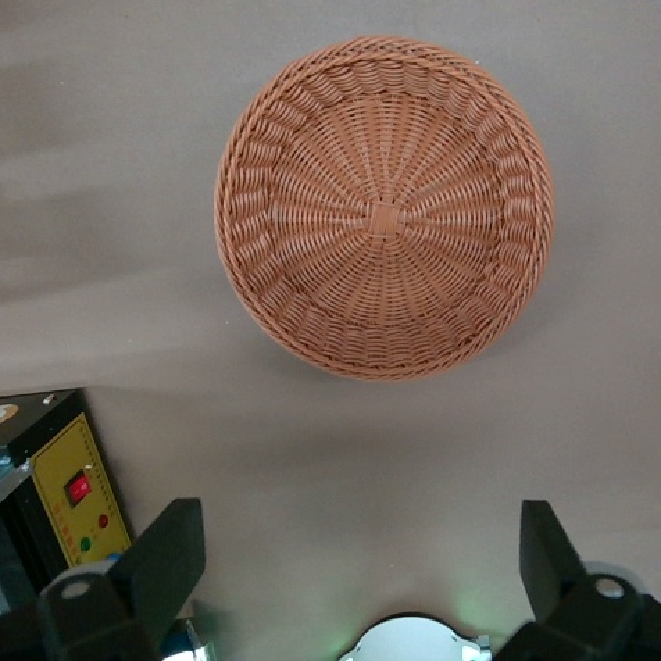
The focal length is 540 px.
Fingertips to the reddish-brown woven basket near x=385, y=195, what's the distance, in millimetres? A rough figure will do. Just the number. 379
